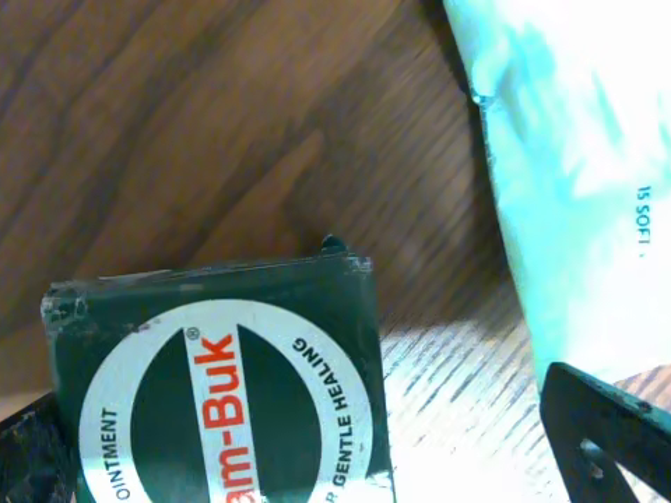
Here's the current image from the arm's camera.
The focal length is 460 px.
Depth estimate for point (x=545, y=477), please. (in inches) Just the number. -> 5.2
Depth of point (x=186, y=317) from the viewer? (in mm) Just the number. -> 80
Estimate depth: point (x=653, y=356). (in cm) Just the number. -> 12.6
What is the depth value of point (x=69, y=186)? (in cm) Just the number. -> 9.7
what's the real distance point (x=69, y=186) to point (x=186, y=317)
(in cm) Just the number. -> 4.5
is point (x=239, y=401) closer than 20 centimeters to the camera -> Yes.
